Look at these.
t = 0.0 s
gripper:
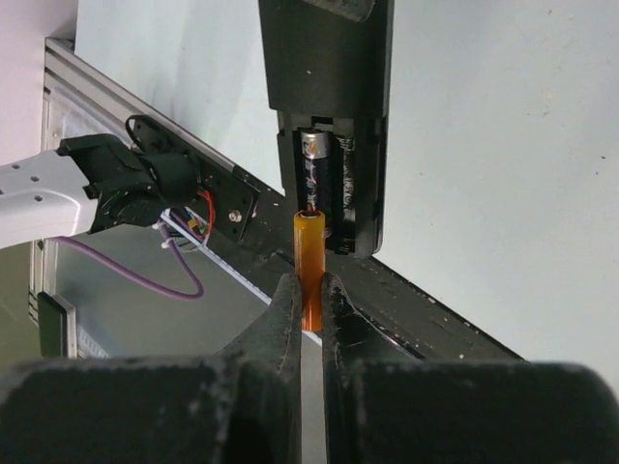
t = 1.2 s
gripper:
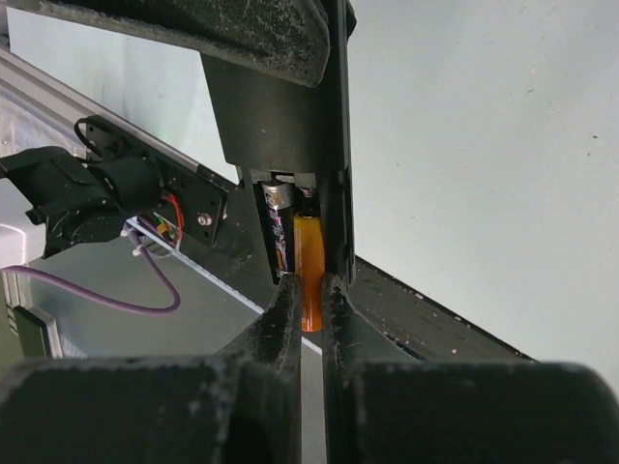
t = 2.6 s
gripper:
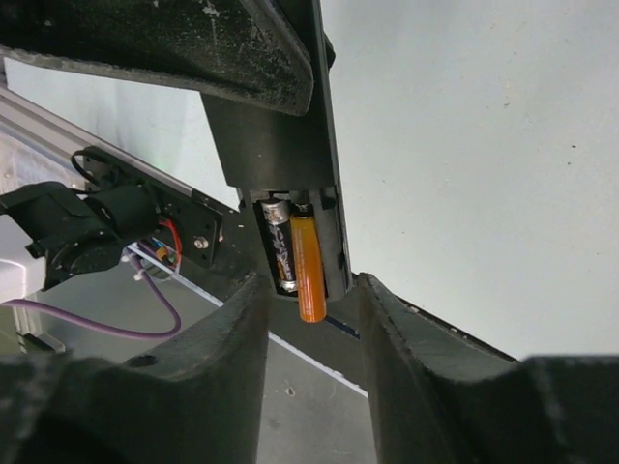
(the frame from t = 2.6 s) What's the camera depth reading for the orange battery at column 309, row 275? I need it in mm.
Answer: 153
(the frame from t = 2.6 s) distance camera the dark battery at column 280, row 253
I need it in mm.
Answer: 157
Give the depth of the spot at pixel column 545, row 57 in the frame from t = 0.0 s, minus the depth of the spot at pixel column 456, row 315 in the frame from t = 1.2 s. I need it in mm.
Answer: -64
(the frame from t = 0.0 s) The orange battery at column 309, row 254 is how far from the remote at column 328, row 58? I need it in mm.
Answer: 59
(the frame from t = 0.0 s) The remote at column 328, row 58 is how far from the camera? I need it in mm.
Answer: 117
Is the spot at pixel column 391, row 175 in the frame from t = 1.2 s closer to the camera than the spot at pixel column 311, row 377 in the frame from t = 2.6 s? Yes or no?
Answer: yes
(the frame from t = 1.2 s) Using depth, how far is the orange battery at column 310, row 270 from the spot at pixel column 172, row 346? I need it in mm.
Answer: 508
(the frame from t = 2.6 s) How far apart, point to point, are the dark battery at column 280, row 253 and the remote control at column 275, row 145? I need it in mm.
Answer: 46
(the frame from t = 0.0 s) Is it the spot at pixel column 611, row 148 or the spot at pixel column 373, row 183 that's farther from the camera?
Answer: spot at pixel column 611, row 148
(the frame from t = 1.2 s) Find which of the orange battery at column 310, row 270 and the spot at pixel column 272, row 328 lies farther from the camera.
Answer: orange battery at column 310, row 270
